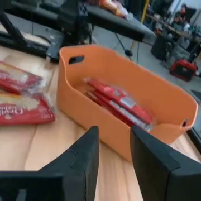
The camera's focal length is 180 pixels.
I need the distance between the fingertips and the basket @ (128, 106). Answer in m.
0.270 m
